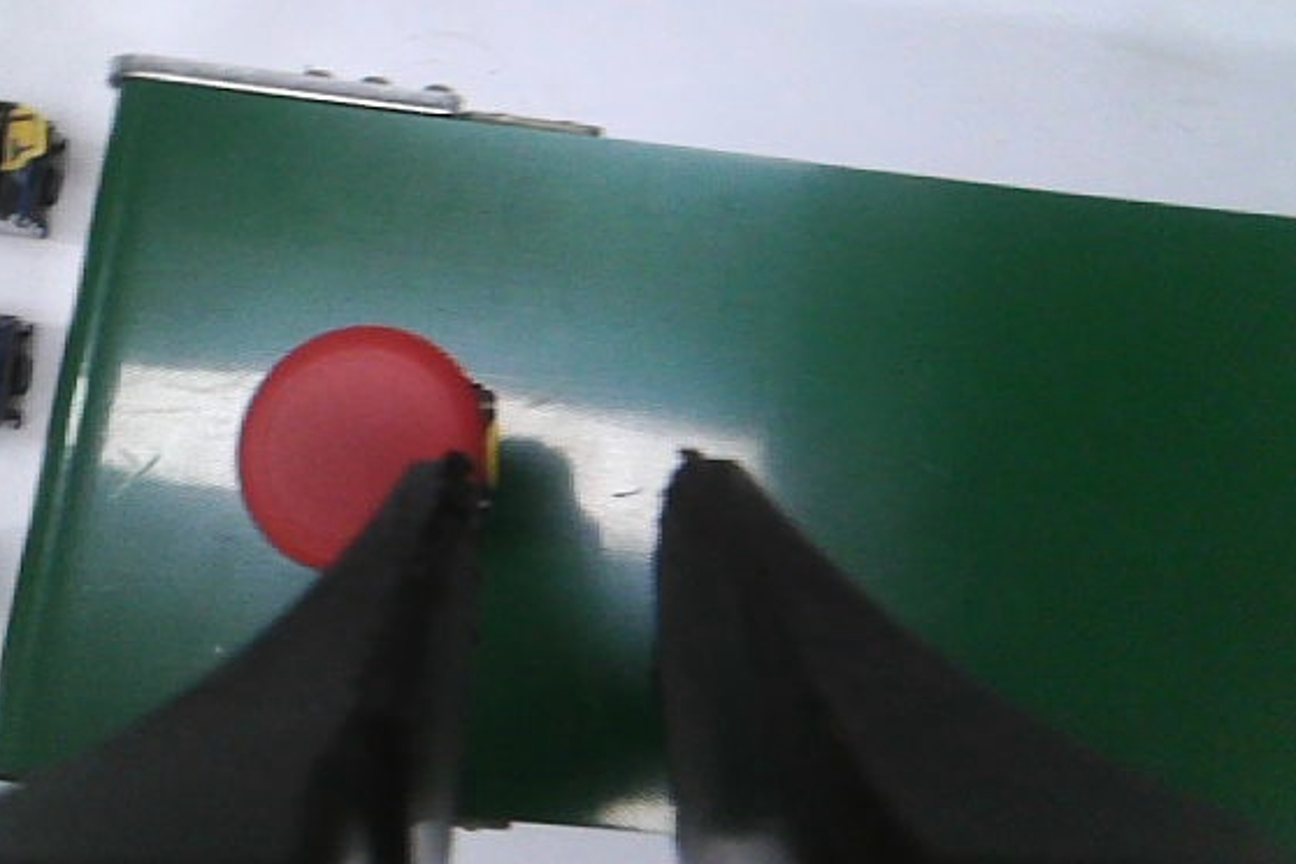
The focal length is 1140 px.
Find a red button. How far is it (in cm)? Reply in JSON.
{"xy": [365, 405], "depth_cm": 15.2}
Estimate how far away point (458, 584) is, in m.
0.10
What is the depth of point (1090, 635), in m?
0.25
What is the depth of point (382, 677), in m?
0.07
